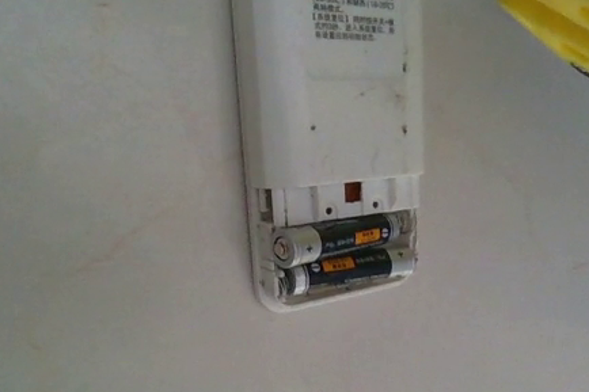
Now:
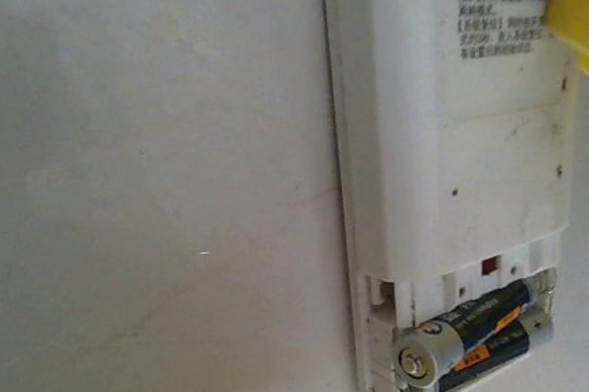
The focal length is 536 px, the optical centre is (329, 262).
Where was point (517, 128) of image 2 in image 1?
[358, 93]
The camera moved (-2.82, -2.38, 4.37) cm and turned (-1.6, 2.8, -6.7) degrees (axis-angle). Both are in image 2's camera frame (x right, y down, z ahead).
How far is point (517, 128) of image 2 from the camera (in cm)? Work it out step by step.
Match in image 1: (358, 93)
Lens distortion: small
Without the rotation = (358, 93) rotated by (1.6, -2.8, 6.7) degrees = (353, 80)
Shift in x = 353 - 517 = -164 px
Pixels from centre = 353 - 329 = 24 px
Depth = (focal length * move right - pixels from centre * move ahead) / shift = (536 * (-2.82) - 24 * 4.37) / (-164) = (-1511.52 - 104.88) / (-164) = -1616.4 / (-164) = 9.9 cm
